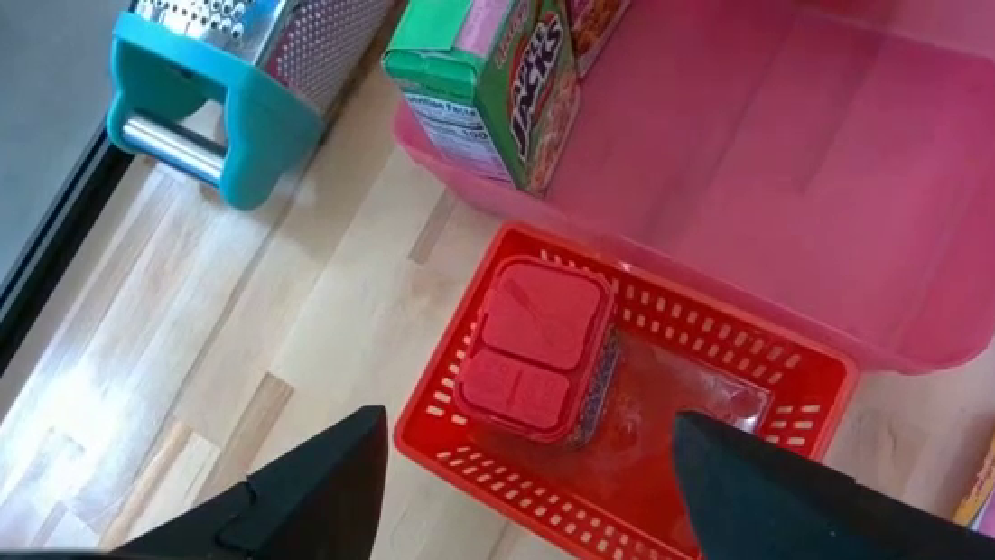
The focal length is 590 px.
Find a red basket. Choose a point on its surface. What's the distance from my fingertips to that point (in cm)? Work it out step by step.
Where the fingertips would meet: pixel (532, 433), depth ≈ 11.0 cm
Red basket: pixel (492, 477), depth ≈ 25.8 cm
Forward = object depth - fingertip depth = 25.8 - 11.0 = 14.8 cm
Right of the fingertips ≈ -0.4 cm
Down from the fingertips ≈ 4.6 cm
Distance = √(forward² + right² + down²) = √(14.8² + (-0.4)² + 4.6²) = 15.5 cm
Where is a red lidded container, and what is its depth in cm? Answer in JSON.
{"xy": [528, 344], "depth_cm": 21.6}
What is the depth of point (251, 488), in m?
0.07
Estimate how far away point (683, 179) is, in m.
0.30
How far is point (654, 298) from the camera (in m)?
0.24
